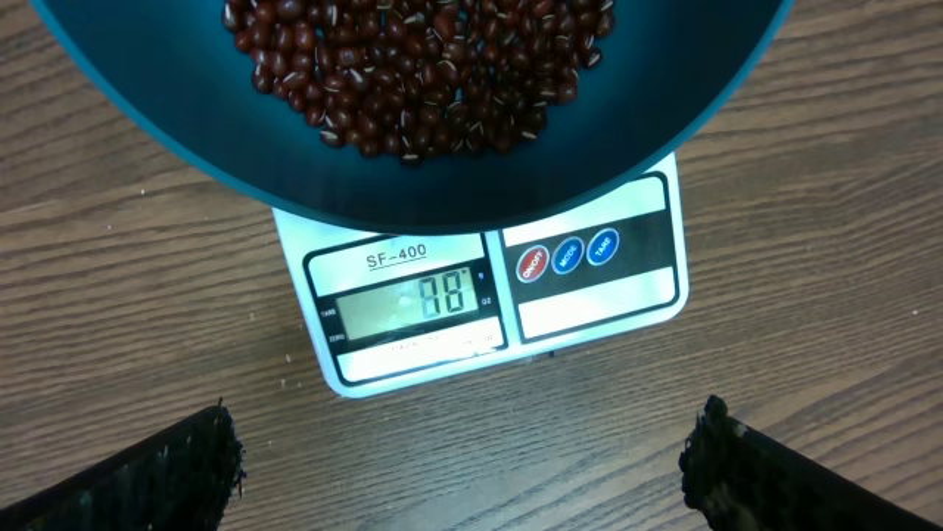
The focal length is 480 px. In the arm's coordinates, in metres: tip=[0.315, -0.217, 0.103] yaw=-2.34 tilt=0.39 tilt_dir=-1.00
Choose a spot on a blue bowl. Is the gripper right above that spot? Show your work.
Blue bowl: at (152, 49)
Going straight down, the gripper lands at: (449, 334)
Error right in the image ~ -0.073 m
Error up in the image ~ 0.083 m
Image right, in the arm's axes = (cos(yaw), sin(yaw)) = (cos(-2.34), sin(-2.34)) = (-0.696, -0.718)
Image up, in the arm's axes = (-sin(yaw), cos(yaw)) = (0.718, -0.696)
Move = error right * image right + error up * image up = -0.073 * (-0.696, -0.718) + 0.083 * (0.718, -0.696) = (0.110, -0.005) m
Target = tip + move = (0.315, -0.217) + (0.110, -0.005) = (0.425, -0.222) m
Length of the move = sqrt(0.110**2 + (-0.005)**2) = 0.110 m
Lined up (within 0.02 m)? 0.110 >= 0.02, so no
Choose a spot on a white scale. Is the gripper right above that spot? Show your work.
White scale: at (430, 307)
Going straight down, the gripper lands at: (449, 334)
Error right in the image ~ -0.008 m
Error up in the image ~ 0.011 m
Image right, in the arm's axes = (cos(yaw), sin(yaw)) = (cos(-2.34), sin(-2.34)) = (-0.696, -0.718)
Image up, in the arm's axes = (-sin(yaw), cos(yaw)) = (0.718, -0.696)
Move = error right * image right + error up * image up = -0.008 * (-0.696, -0.718) + 0.011 * (0.718, -0.696) = (0.013, -0.002) m
Target = tip + move = (0.315, -0.217) + (0.013, -0.002) = (0.328, -0.219) m
Length of the move = sqrt(0.013**2 + (-0.002)**2) = 0.013 m
Lined up (within 0.02 m)? 0.013 < 0.02, so yes
